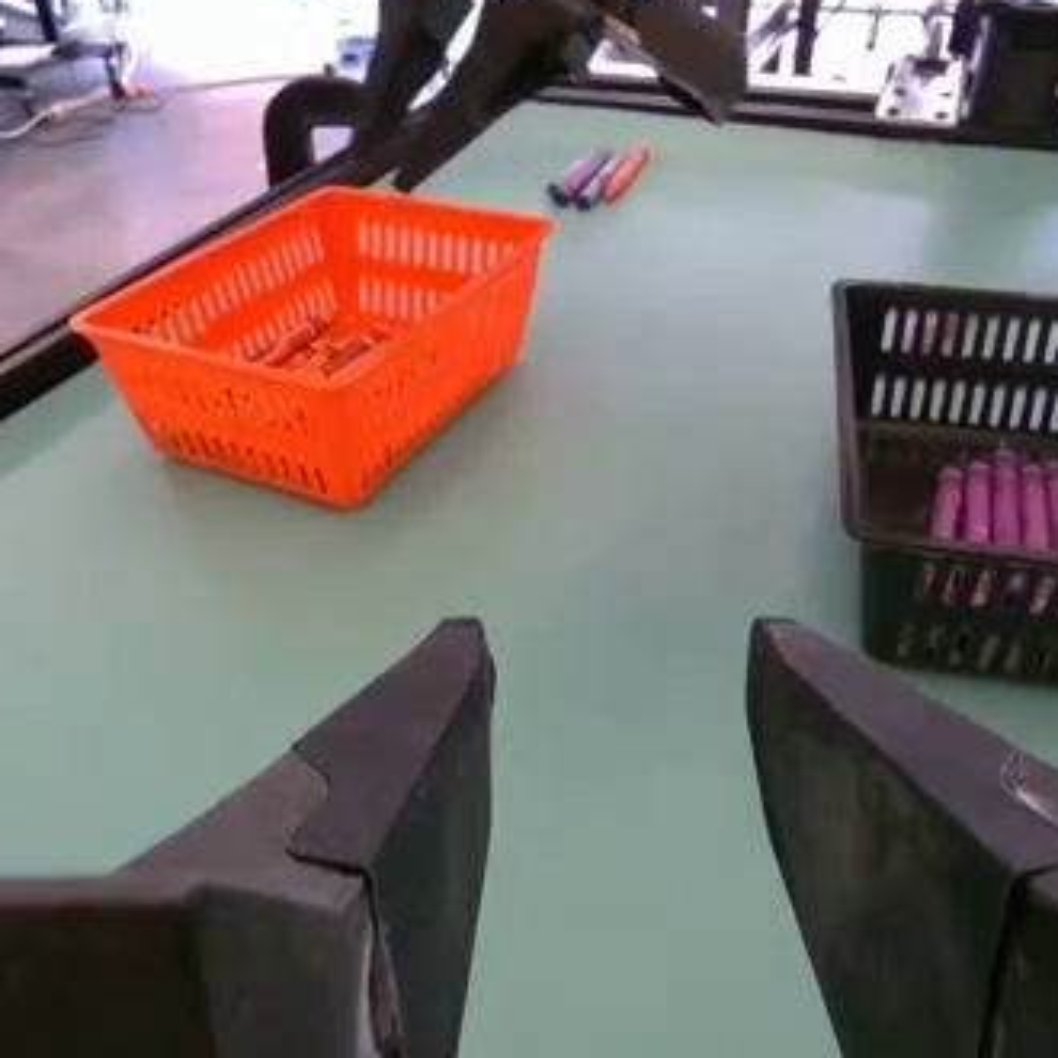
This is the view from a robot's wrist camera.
Which direction, left or right, would you tug the pink-purple crayon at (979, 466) to get it nearer the middle of the image? Left
On a centred gripper, which side is a bumper pad against the pink-purple crayon least needed, right or left? Left
